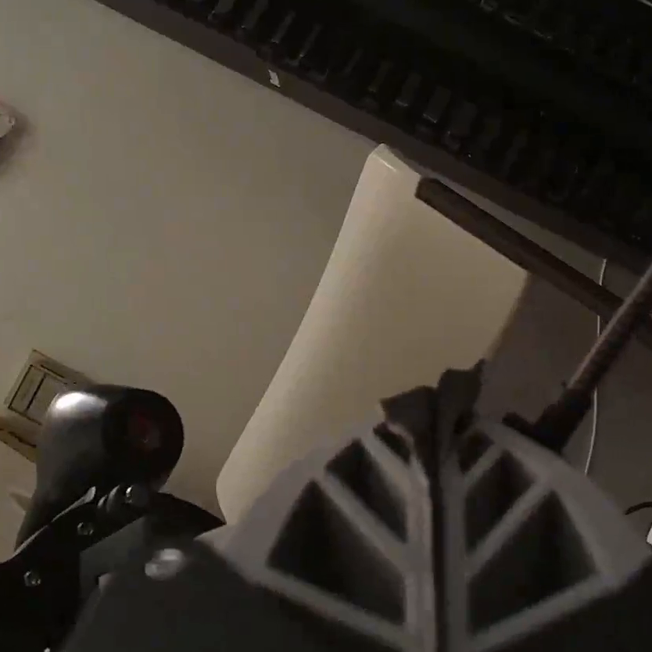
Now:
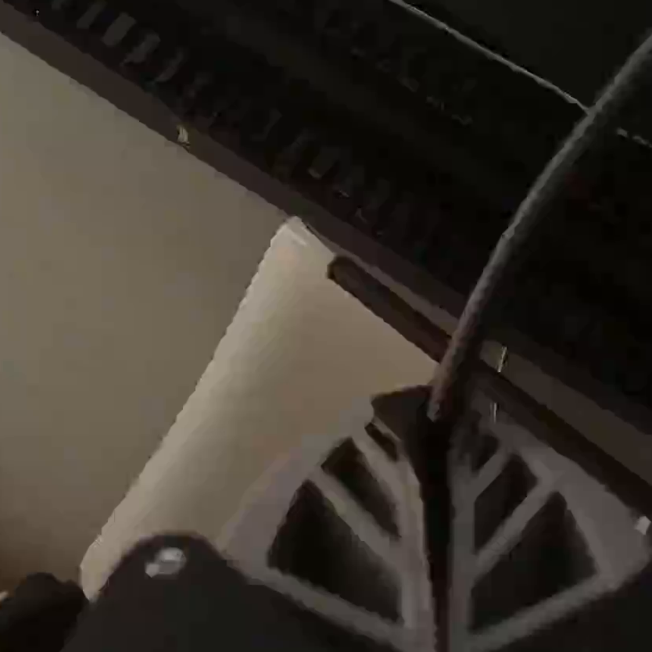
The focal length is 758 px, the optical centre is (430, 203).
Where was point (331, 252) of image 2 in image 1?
[418, 174]
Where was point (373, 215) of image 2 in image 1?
[458, 137]
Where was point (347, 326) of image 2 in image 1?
[438, 243]
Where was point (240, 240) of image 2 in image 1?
[338, 168]
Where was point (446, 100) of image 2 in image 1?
[524, 17]
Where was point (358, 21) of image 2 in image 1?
out of view
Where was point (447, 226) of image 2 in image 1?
[535, 142]
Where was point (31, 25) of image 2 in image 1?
out of view
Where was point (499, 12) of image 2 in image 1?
out of view
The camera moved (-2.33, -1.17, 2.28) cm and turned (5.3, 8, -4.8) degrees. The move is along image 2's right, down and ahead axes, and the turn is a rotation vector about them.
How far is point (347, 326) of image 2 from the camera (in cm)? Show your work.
Same point in image 1: (438, 243)
Lens distortion: small
With the camera's turn undone = (438, 243) rotated by (-5.3, -8, 4.8) degrees = (325, 311)
Shift in x = 325 - 347 = -22 px
Pixels from centre = 325 - 430 = -105 px
Depth = (focal length * move right - pixels from centre * move ahead) / shift = (758 * (-2.33) - (-105) * 2.28) / (-22) = (-1766.14 - (-239.4)) / (-22) = -1526.74 / (-22) = 69.4 cm
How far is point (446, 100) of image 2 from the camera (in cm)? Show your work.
Same point in image 1: (524, 17)
Lens distortion: small
With the camera's turn undone = (524, 17) rotated by (-5.3, -8, 4.8) degrees = (429, 95)
Shift in x = 429 - 446 = -17 px
Pixels from centre = 429 - 430 = -1 px
Depth = (focal length * move right - pixels from centre * move ahead) / shift = (758 * (-2.33) - (-1) * 2.28) / (-17) = (-1766.14 - (-2.28)) / (-17) = -1763.86 / (-17) = 103.8 cm
